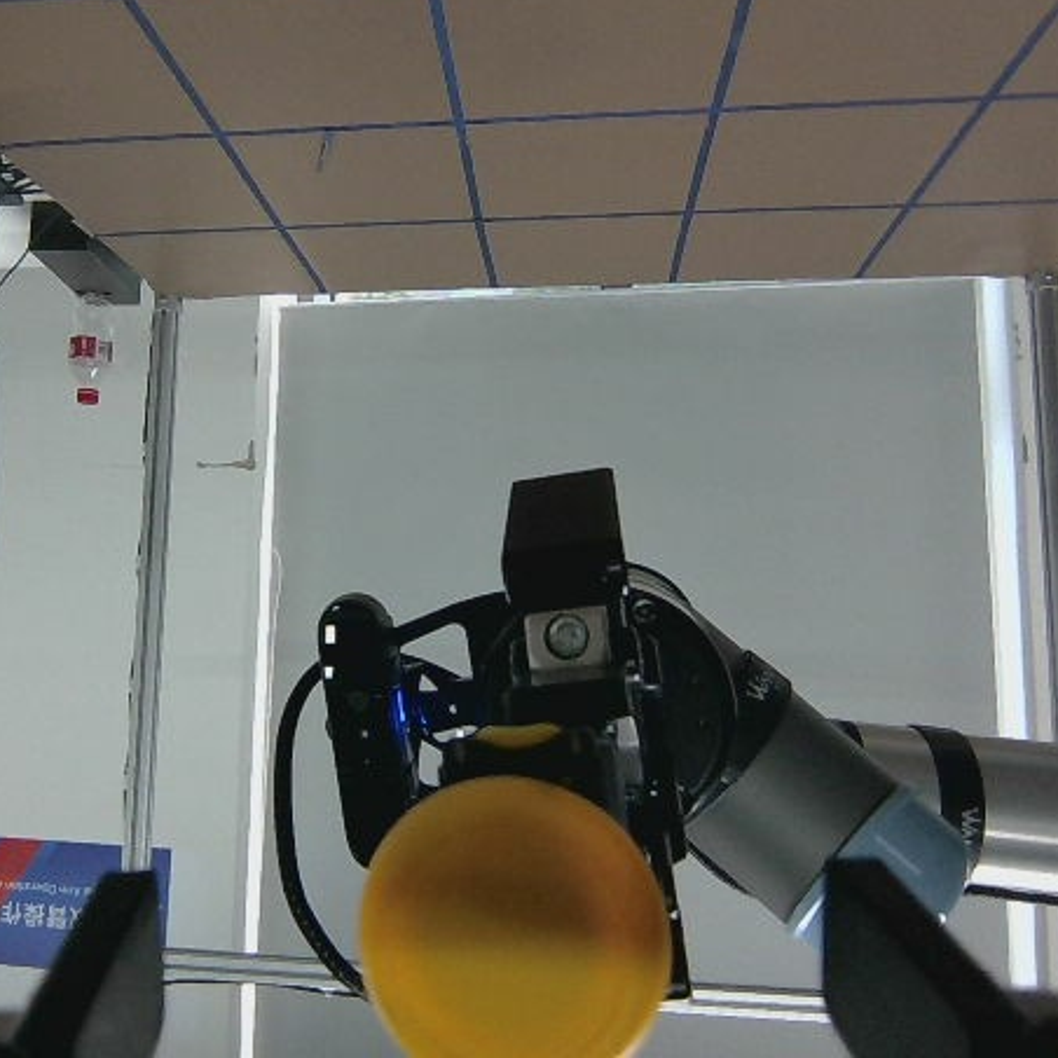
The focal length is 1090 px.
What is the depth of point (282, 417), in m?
2.660
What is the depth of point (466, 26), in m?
0.889
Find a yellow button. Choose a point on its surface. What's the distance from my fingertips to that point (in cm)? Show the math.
Where the fingertips would meet: pixel (485, 888), depth ≈ 16.0 cm
Yellow button: pixel (511, 918), depth ≈ 21.7 cm
Ahead = object depth − fingertip depth = 21.7 − 16.0 = 5.7 cm
Right of the fingertips ≈ 0.9 cm
Down from the fingertips ≈ 2.6 cm
Distance = √(ahead² + right² + down²) = √(5.7² + 0.9² + 2.6²) = 6.3 cm
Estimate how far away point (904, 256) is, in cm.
135.7
